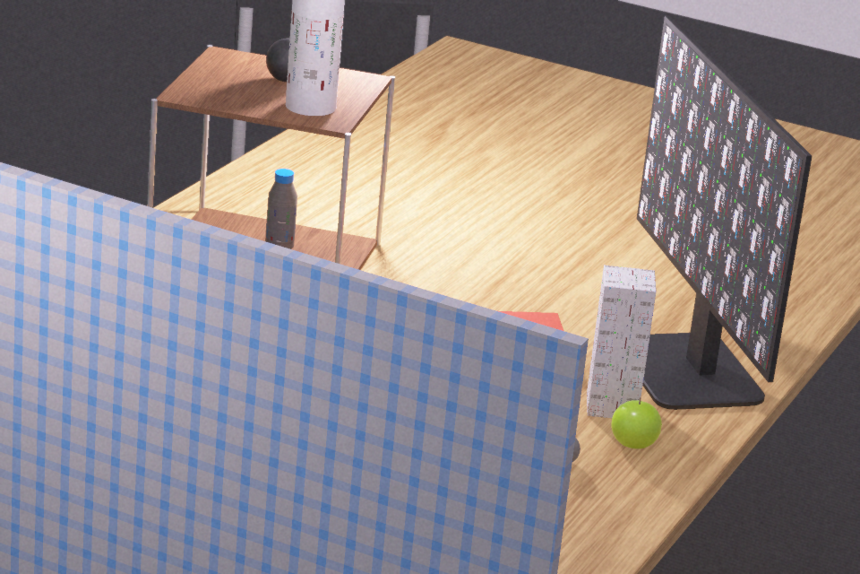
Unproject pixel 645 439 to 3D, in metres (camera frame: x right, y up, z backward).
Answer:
(0.295, -0.209, -3.226)

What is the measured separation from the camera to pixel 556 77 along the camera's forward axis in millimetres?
4572

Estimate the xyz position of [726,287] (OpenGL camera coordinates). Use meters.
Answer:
(0.418, -0.001, -3.318)

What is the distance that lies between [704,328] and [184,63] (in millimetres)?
3806

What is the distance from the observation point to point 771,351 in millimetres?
3178

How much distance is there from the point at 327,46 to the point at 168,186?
2.763 m

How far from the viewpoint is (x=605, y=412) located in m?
3.326

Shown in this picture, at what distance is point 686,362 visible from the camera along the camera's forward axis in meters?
3.488

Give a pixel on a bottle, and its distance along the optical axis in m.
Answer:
(281, 210), 3.687 m

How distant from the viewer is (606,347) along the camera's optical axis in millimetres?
3283

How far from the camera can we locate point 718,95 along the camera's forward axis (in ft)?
10.918

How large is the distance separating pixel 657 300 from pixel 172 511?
44.21 inches

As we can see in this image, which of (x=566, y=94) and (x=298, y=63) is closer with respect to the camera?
(x=298, y=63)

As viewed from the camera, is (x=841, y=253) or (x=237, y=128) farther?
(x=237, y=128)

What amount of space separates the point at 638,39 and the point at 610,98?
3.114 m

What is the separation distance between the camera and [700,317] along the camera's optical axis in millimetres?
3445

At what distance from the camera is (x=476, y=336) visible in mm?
2541

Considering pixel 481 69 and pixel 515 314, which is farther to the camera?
pixel 481 69
